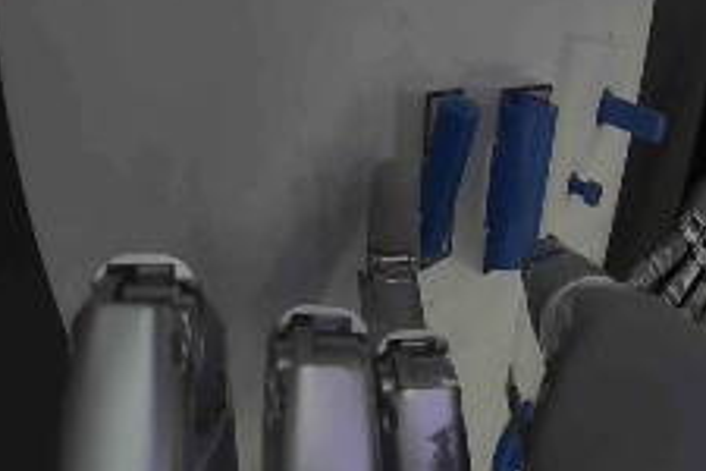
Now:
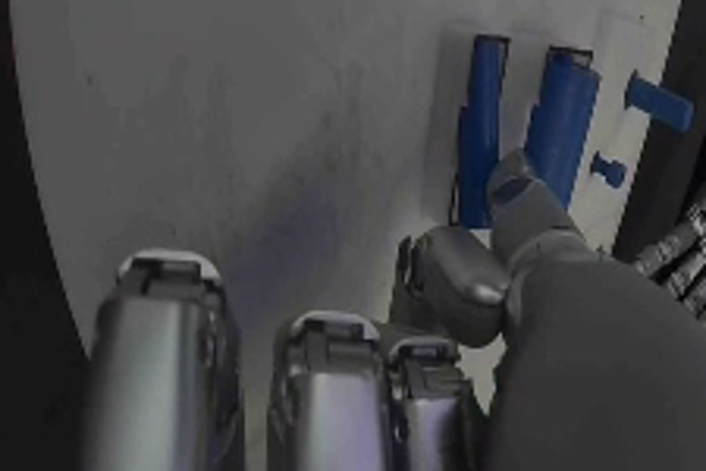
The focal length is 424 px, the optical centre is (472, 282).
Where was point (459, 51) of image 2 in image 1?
[415, 108]
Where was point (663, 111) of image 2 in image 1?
[638, 126]
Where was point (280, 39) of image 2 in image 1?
[246, 124]
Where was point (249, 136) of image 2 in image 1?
[226, 212]
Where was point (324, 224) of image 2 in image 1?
[301, 279]
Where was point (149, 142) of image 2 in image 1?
[139, 228]
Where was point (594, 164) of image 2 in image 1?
[571, 186]
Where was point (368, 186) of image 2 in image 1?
[339, 240]
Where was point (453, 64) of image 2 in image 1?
[411, 120]
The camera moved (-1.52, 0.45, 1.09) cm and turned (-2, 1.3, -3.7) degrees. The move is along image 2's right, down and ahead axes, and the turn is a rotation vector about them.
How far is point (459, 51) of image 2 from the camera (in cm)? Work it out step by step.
Same point in image 1: (415, 108)
Lens distortion: too large to triangulate
Depth ≈ 13.5 cm
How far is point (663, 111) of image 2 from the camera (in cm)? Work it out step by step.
Same point in image 1: (638, 126)
Lens distortion: too large to triangulate
Depth ≈ 24.1 cm
